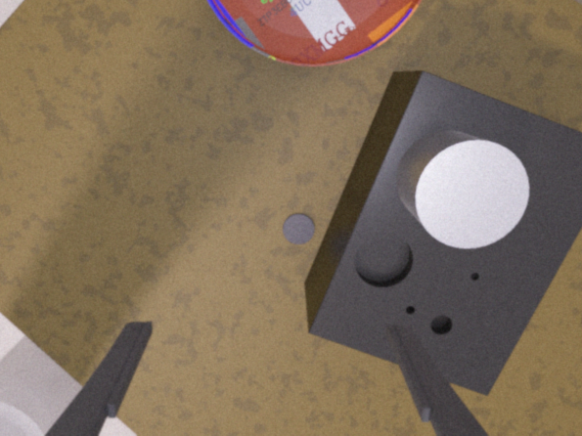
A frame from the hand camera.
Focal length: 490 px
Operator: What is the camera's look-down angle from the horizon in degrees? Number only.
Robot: 74
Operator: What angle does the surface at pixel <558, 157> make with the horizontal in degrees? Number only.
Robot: 0
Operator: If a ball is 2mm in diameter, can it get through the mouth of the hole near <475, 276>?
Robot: Yes
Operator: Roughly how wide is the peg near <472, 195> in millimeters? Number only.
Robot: 50
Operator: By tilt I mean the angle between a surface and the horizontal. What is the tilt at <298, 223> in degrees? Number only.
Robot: 0
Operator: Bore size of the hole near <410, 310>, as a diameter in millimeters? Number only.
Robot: 5
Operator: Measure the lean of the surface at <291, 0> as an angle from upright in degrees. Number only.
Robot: 90
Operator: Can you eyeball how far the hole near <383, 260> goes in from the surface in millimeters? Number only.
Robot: 9
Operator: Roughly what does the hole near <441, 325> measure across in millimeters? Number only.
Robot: 12
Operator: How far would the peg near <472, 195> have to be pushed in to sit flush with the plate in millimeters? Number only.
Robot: 42
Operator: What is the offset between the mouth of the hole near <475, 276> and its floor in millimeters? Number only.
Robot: 4
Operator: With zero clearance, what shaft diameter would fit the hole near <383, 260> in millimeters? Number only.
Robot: 32
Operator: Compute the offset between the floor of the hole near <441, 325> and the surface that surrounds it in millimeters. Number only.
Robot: 9
